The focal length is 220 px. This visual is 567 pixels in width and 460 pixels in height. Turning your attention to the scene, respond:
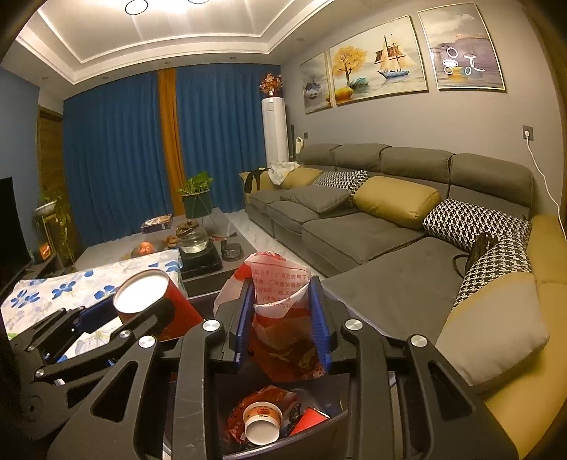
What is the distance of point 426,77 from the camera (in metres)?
1.131

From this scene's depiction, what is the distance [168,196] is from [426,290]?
322.9 cm

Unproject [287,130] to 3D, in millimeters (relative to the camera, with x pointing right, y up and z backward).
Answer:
(94, 1610, -3250)

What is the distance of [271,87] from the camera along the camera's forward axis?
2809mm

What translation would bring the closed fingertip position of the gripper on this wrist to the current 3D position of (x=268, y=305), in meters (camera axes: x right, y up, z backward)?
(-0.007, 0.001, 0.028)

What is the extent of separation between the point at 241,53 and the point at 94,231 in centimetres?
346.5

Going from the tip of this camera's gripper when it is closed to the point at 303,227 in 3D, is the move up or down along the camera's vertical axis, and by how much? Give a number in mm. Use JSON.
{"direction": "up", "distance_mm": 62}

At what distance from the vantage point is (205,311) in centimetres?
28.7

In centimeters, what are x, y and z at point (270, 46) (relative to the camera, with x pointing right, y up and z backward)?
(-15.6, 269.6, -233.6)

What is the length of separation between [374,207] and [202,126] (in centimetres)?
266.0

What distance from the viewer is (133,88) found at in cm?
214.2

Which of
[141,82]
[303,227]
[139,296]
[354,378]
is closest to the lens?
[354,378]

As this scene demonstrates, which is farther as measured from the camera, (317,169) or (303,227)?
(317,169)

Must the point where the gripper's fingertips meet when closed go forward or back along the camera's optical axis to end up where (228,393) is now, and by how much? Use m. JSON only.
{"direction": "forward", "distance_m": 0.167}

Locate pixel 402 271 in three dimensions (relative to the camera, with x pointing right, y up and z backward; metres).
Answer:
(0.499, -0.167, -0.796)

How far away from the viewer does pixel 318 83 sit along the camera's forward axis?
7.661ft

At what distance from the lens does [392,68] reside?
1.364 meters

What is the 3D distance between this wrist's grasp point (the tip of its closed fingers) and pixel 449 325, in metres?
0.531

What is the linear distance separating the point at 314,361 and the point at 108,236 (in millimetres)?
3637

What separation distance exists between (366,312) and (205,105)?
3314mm

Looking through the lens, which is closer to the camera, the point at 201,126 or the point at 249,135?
the point at 201,126

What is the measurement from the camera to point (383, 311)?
609 mm

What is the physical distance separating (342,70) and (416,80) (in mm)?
987

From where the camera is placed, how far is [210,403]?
0.149ft

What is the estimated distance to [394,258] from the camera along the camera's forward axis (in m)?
0.912

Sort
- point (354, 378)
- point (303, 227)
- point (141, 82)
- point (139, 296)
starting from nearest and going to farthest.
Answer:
1. point (354, 378)
2. point (139, 296)
3. point (303, 227)
4. point (141, 82)

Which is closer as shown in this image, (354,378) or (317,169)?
(354,378)
